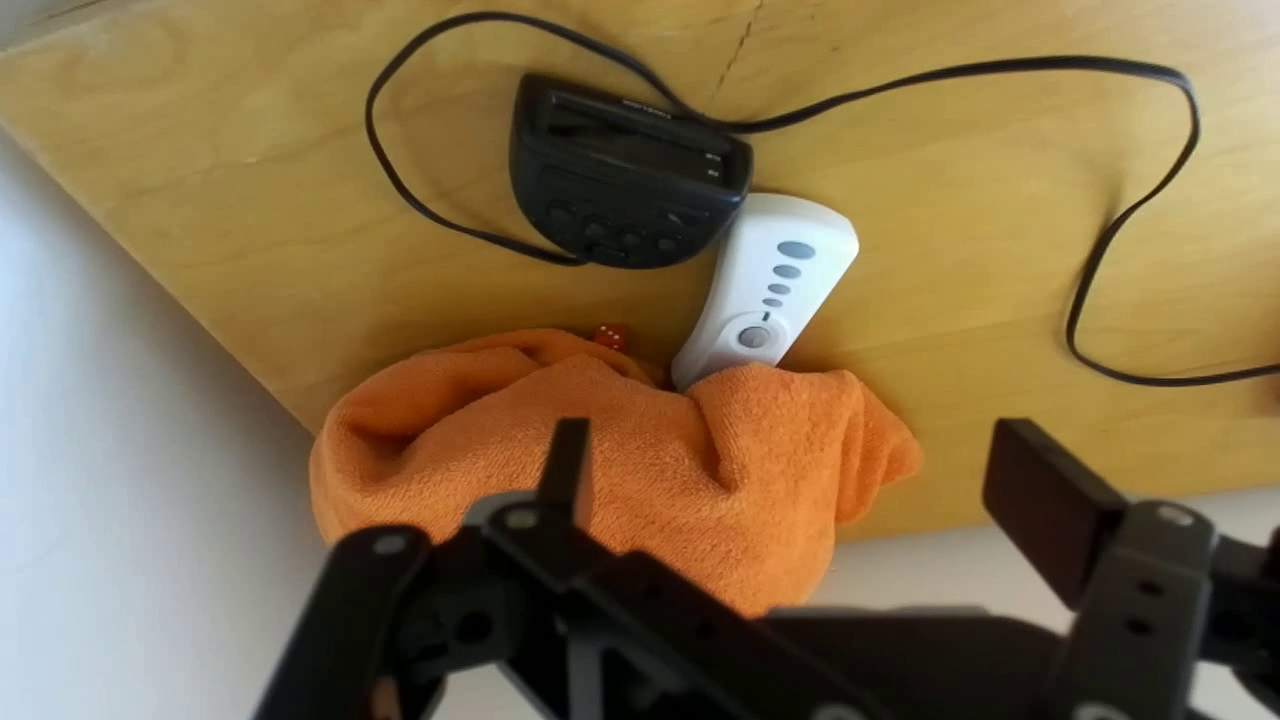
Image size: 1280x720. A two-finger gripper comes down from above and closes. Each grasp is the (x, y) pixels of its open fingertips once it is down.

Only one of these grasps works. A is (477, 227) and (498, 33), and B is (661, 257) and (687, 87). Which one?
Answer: B

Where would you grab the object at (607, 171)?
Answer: [[536, 237], [560, 46]]

